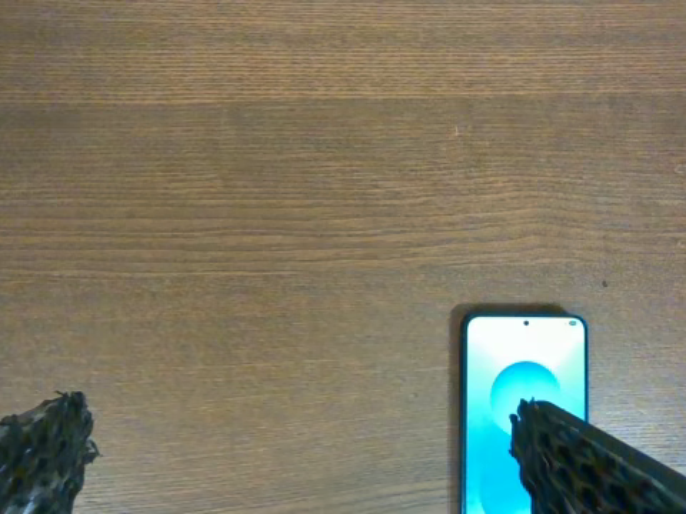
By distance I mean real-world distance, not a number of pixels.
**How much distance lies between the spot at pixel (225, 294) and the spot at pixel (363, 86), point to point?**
About 6.1 in

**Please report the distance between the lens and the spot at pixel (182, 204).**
About 10.7 in

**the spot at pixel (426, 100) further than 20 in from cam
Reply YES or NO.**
NO

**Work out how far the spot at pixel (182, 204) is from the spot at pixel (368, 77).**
About 5.5 in

